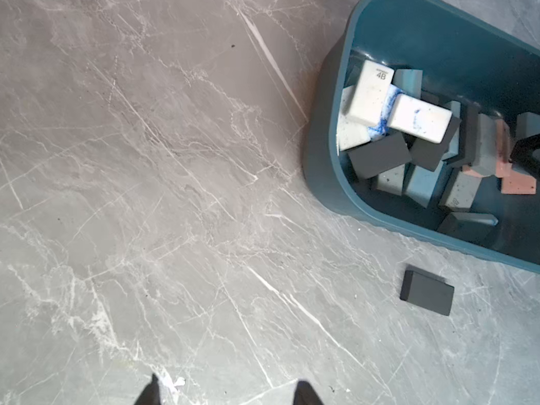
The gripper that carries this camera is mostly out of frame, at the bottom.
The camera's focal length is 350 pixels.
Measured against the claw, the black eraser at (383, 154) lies right.
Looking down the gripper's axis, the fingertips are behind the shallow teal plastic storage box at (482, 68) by 254 mm.
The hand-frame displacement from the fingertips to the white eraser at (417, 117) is 150 mm to the right, 22 mm up and 215 mm forward.
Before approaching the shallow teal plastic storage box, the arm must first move 219 mm to the right and 53 mm up.
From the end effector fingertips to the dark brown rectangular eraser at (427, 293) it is 261 mm.
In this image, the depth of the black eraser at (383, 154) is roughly 283 mm.
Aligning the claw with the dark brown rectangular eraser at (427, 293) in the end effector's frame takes 168 mm to the right and 107 mm down.
